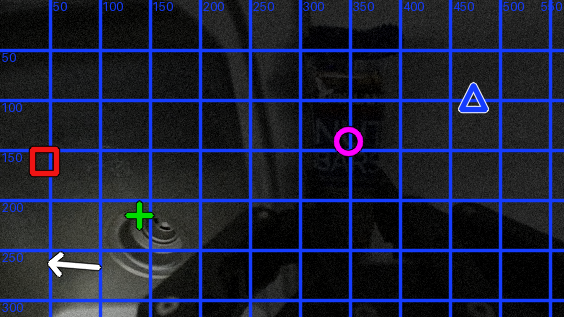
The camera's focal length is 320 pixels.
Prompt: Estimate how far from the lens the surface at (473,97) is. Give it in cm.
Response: 19

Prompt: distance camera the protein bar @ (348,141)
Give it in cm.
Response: 14

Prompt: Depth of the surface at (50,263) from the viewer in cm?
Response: 45

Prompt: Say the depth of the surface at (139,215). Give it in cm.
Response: 43

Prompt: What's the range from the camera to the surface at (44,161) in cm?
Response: 37

